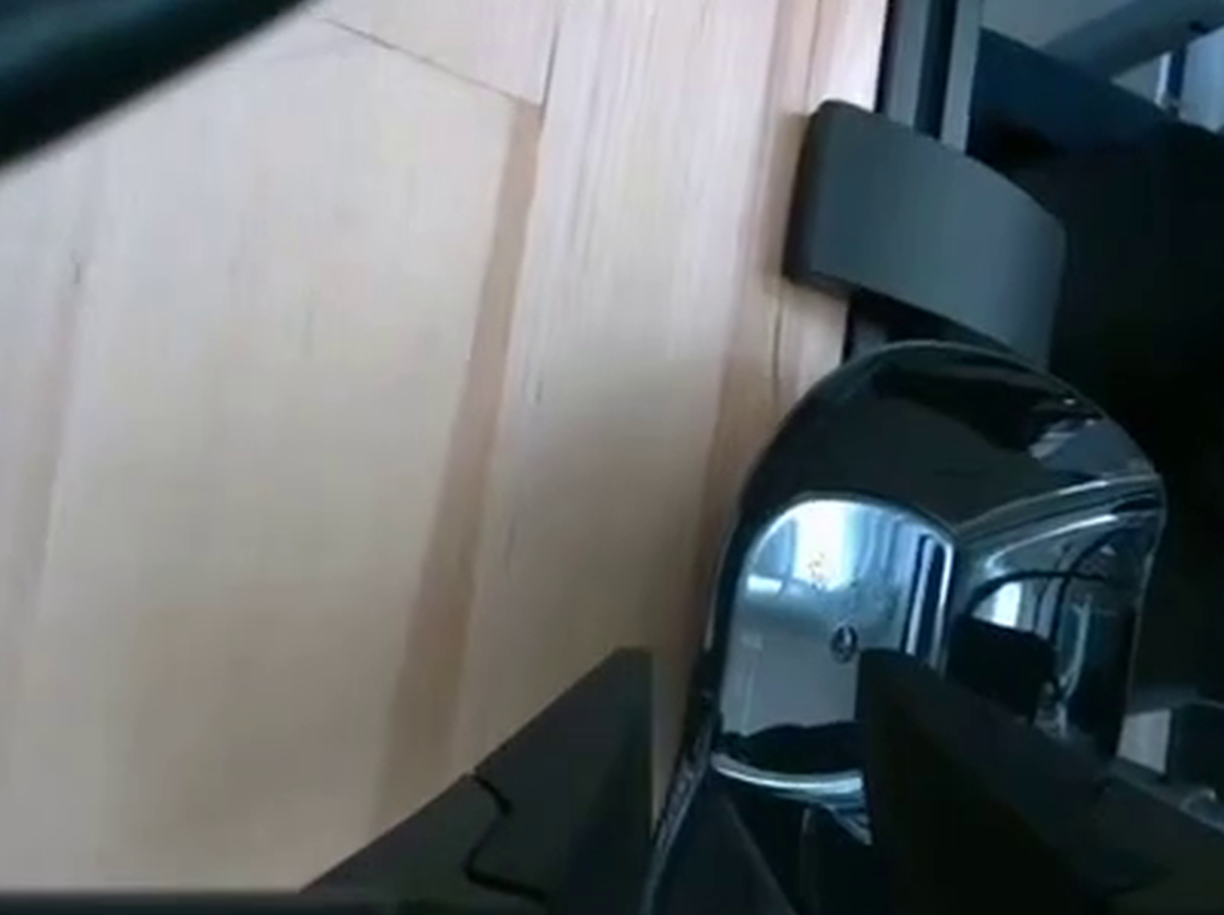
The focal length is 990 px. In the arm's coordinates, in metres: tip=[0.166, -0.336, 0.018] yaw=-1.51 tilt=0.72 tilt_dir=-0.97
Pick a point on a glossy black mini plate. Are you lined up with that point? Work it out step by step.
Glossy black mini plate: at (911, 593)
Going straight down, the gripper lands at: (739, 695)
Gap right in the image ≈ 0.023 m
Gap up in the image ≈ 0.012 m
Image right, in the arm's axes = (cos(yaw), sin(yaw)) = (cos(-1.51), sin(-1.51)) = (0.061, -0.998)
Image up, in the arm's axes = (-sin(yaw), cos(yaw)) = (0.998, 0.061)
Move = gap right * image right + gap up * image up = 0.023 * (0.061, -0.998) + 0.012 * (0.998, 0.061) = (0.013, -0.022) m
New position = tip + move = (0.166, -0.336) + (0.013, -0.022) = (0.179, -0.358) m
Length of the move = sqrt(0.013^2 + (-0.022)^2) = 0.026 m
Lined up (within 0.02 m)? 0.026 >= 0.02, so no
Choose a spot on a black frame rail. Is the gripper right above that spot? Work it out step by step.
Black frame rail: at (923, 44)
Going straight down, the gripper lands at: (739, 695)
Gap right in the image ≈ 0.055 m
Gap up in the image ≈ 0.098 m
Image right, in the arm's axes = (cos(yaw), sin(yaw)) = (cos(-1.51), sin(-1.51)) = (0.061, -0.998)
Image up, in the arm's axes = (-sin(yaw), cos(yaw)) = (0.998, 0.061)
Move = gap right * image right + gap up * image up = 0.055 * (0.061, -0.998) + 0.098 * (0.998, 0.061) = (0.101, -0.049) m
New position = tip + move = (0.166, -0.336) + (0.101, -0.049) = (0.267, -0.385) m
Length of the move = sqrt(0.101^2 + (-0.049)^2) = 0.112 m
Lined up (within 0.02 m)? 0.112 >= 0.02, so no
